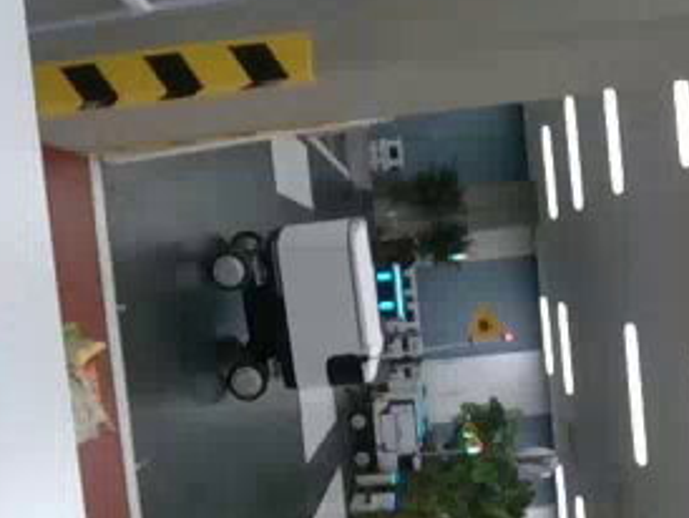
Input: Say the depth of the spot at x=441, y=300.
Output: 962.8 centimetres.
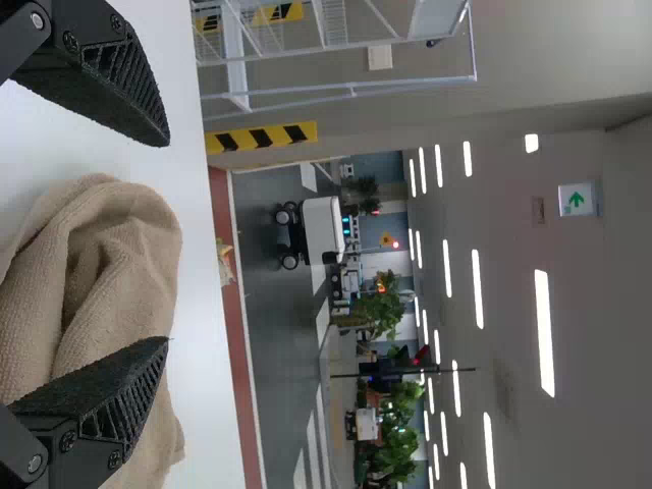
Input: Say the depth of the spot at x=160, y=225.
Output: 32.8 centimetres.
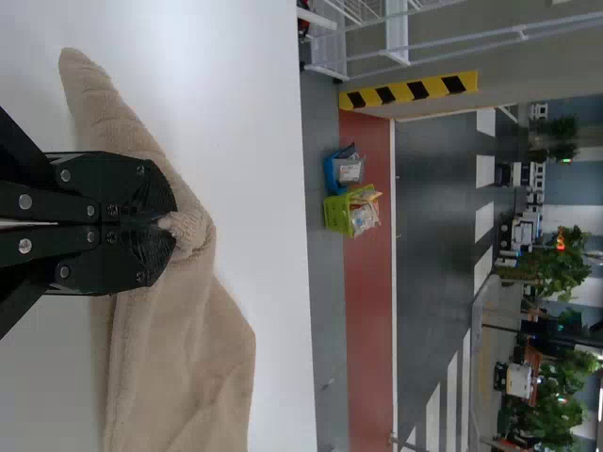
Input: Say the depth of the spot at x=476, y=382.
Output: 657.2 centimetres.
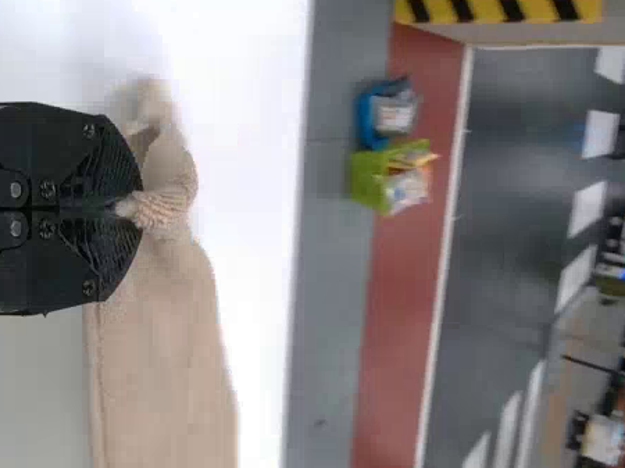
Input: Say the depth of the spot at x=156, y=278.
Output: 47.8 centimetres.
